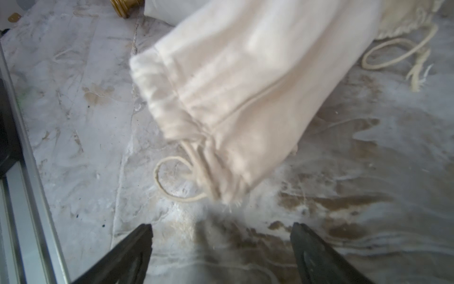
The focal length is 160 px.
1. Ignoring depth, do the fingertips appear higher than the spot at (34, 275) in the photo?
Yes.
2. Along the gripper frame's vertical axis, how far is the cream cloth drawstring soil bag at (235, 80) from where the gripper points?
Up 8.0 centimeters.
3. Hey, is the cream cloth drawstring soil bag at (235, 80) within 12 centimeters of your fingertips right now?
Yes.
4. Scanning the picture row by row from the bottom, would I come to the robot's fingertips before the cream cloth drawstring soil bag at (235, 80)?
Yes.
